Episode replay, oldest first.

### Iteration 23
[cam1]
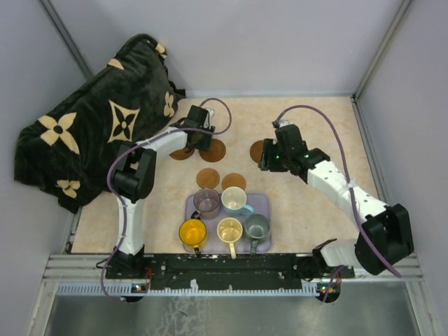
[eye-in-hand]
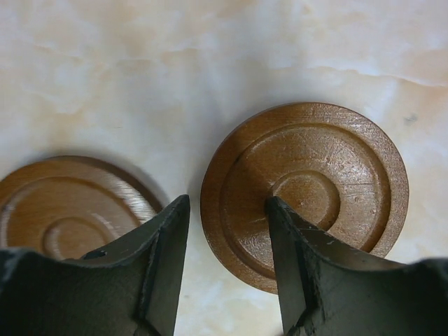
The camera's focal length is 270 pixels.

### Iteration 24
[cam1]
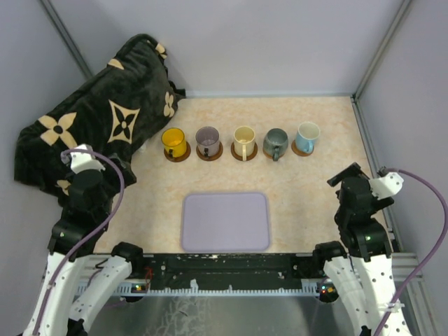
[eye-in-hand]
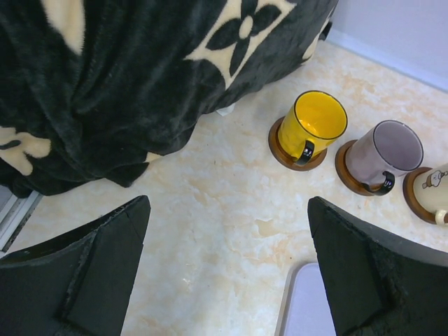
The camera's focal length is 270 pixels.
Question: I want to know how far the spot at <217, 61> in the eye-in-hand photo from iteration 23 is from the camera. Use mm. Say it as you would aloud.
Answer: one hundred thirty-seven millimetres

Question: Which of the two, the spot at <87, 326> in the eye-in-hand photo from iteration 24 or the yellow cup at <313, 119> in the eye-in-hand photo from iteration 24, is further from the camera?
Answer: the yellow cup at <313, 119> in the eye-in-hand photo from iteration 24

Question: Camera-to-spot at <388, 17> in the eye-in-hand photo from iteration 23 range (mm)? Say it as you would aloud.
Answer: one hundred twenty-nine millimetres

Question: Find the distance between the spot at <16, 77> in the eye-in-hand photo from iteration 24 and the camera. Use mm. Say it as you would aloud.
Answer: two hundred ten millimetres

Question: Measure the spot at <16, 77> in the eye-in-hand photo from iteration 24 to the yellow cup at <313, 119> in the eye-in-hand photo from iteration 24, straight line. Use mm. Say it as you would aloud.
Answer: four hundred seventeen millimetres

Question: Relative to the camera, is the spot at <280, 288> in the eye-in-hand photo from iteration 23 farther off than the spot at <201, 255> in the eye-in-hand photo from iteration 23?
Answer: nope

